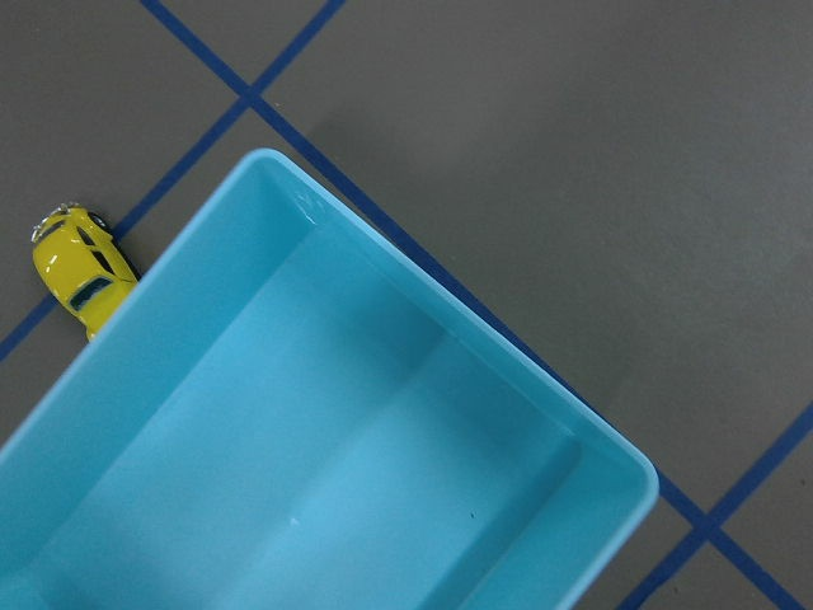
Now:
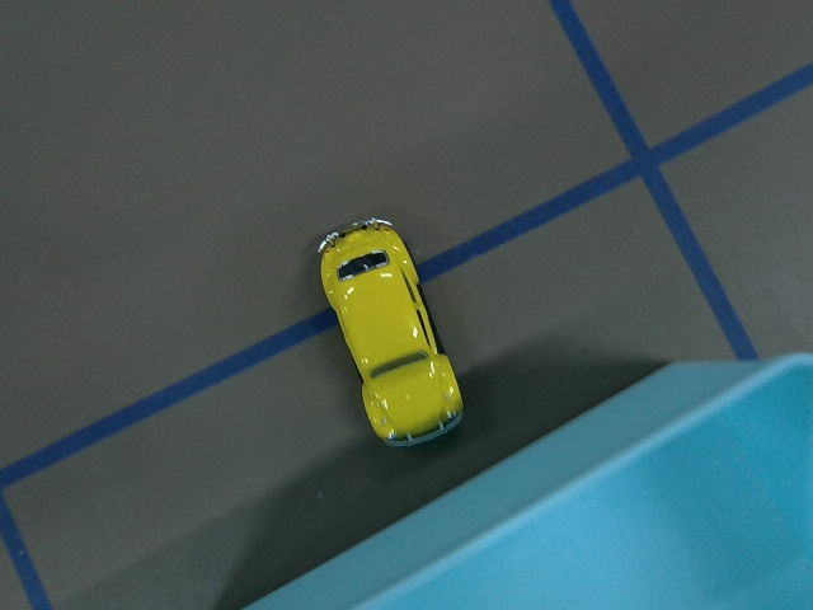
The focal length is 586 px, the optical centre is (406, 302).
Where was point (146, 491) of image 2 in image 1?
out of view
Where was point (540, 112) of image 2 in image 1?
[170, 92]
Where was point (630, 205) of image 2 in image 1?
[247, 129]
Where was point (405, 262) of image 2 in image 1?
[83, 220]
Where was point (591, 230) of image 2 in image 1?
[226, 156]
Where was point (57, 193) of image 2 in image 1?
out of view
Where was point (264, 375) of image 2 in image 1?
[27, 348]
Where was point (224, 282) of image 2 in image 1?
out of view
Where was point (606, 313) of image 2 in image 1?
hidden
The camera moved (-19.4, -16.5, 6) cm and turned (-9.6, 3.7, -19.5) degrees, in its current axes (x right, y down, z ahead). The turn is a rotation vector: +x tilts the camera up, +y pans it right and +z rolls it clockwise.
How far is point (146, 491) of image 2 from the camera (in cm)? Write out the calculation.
Match in image 1: out of view, so can't triangulate
Estimated depth: about 31.9 cm
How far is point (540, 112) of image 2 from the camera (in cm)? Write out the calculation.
Match in image 1: (170, 92)
Lens distortion: small
With the camera's turn undone = (170, 92) rotated by (9.6, -3.7, 19.5) degrees = (214, -117)
Parallax in x = 214 - 540 = -326 px
Pixels from centre = 214 - 406 = -192 px
Depth = (focal length * move right - pixels from centre * move ahead) / parallax = (586 * (-19.4) - (-192) * 6) / (-326) = (-11368.4 - (-1152)) / (-326) = -10216.4 / (-326) = 31.3 cm
